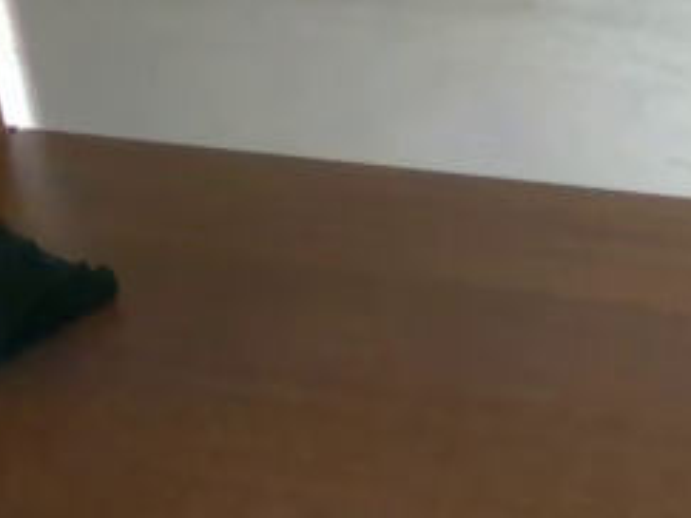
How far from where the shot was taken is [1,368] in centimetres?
47.7

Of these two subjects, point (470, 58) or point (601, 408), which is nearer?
point (601, 408)

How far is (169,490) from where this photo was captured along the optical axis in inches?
15.15

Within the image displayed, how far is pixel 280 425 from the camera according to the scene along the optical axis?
416mm

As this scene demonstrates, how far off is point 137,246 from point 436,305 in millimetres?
195

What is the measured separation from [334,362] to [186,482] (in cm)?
9.8

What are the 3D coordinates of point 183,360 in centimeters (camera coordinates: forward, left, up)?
(46.8, 7.5, -4.9)

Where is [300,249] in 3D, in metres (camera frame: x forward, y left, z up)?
(0.567, 0.024, 0.006)

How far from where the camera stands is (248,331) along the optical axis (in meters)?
0.488

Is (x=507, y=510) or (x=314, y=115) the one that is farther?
(x=314, y=115)

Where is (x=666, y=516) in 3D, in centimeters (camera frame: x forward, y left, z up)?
(33.8, -12.3, -10.0)

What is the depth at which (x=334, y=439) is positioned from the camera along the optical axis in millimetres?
402

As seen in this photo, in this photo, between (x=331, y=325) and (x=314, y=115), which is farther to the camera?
(x=314, y=115)

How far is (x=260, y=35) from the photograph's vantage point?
673mm

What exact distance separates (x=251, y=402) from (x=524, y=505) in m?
0.138

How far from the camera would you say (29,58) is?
76.1 cm

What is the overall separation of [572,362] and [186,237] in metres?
0.265

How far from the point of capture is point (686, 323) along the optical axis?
0.459m

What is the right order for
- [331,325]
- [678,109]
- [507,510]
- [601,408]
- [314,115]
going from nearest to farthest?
1. [507,510]
2. [601,408]
3. [331,325]
4. [678,109]
5. [314,115]

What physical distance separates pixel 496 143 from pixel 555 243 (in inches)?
4.46

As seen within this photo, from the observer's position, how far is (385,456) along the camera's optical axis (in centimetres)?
38.8

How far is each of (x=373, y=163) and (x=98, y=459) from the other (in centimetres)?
33.8

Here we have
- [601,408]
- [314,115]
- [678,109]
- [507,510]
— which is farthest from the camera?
[314,115]
